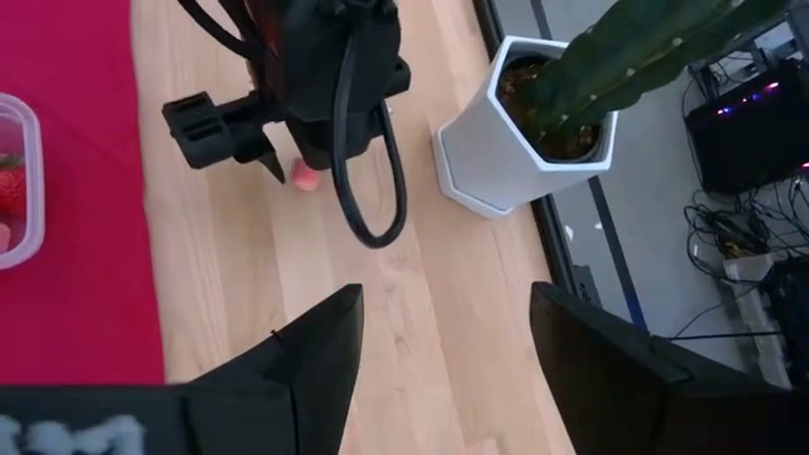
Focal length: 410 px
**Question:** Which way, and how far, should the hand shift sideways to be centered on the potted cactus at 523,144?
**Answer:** right 8.3cm

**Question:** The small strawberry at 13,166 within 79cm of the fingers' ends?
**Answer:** yes

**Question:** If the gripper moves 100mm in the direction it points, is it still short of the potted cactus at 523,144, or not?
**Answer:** yes

